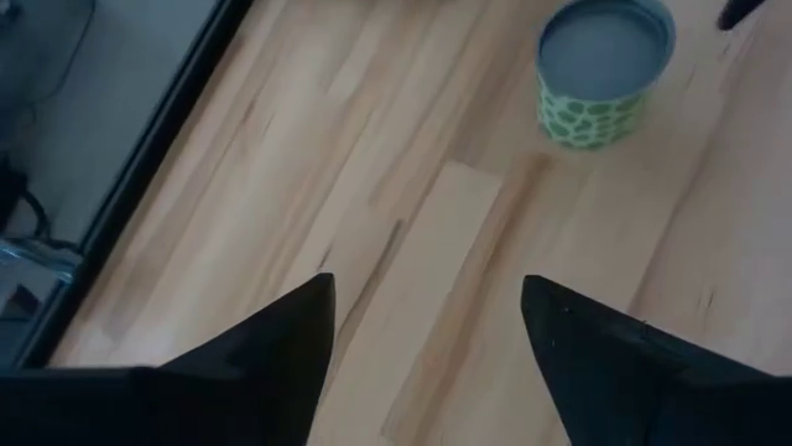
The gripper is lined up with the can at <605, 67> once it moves 4 inches to the right and 2 inches up.
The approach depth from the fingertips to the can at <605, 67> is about 5 inches.
